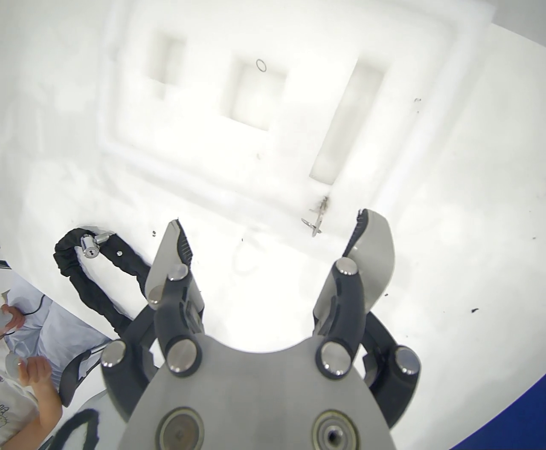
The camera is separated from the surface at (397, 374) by 6.4 centimeters.
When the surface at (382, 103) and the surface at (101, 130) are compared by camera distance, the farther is the surface at (101, 130).
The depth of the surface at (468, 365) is 21.7 centimeters.
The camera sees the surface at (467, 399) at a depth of 22.8 centimeters.
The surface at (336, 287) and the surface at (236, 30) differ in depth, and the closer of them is the surface at (336, 287).
